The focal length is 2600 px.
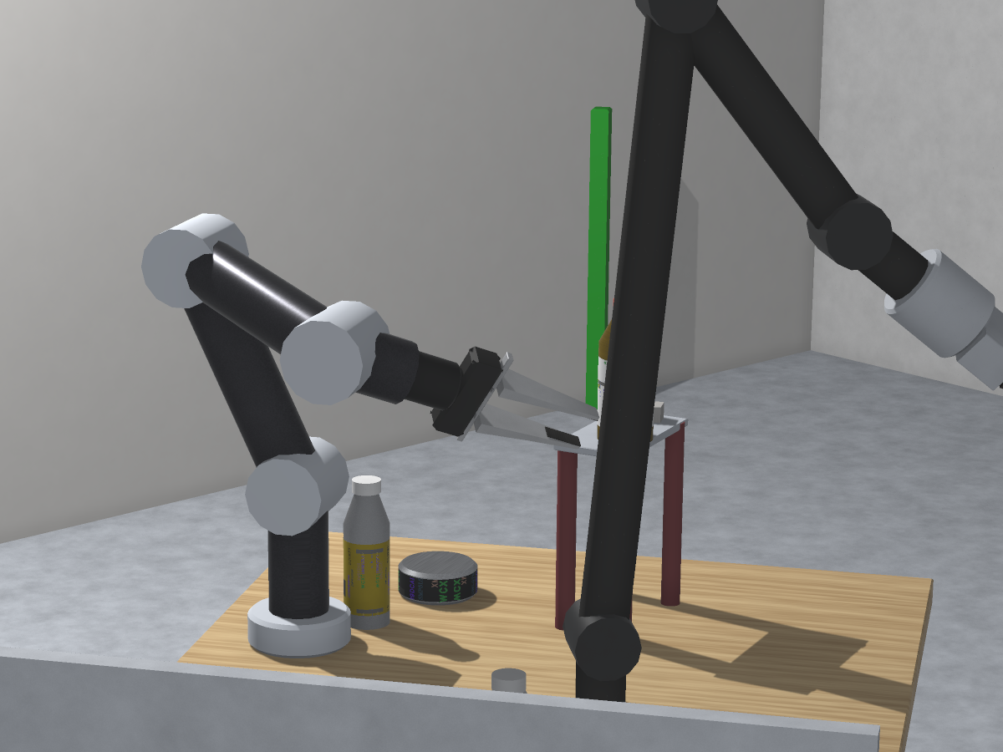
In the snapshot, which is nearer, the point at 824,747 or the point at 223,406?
the point at 824,747

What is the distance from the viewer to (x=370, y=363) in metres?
2.372

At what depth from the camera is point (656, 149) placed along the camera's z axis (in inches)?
83.52

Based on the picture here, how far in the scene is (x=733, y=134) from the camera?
242.20 inches

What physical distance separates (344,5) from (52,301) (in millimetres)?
881

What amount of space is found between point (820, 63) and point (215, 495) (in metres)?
1.981

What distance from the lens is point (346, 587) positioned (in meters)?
2.682

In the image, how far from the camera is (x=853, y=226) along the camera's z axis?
7.079 feet

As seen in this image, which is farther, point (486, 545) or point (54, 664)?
point (486, 545)

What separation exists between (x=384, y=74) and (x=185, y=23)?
1.702 ft

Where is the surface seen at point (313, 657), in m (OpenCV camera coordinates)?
(-0.188, 0.281, 2.603)

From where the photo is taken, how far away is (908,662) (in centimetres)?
260.5

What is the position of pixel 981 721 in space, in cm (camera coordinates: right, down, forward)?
(76.1, 54.8, 413.0)

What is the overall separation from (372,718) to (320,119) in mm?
3472

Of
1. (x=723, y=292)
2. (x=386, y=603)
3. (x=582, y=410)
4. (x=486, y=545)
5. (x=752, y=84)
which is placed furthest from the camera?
(x=723, y=292)

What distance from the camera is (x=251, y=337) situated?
256.5 cm

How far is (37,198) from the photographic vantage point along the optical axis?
4.864m
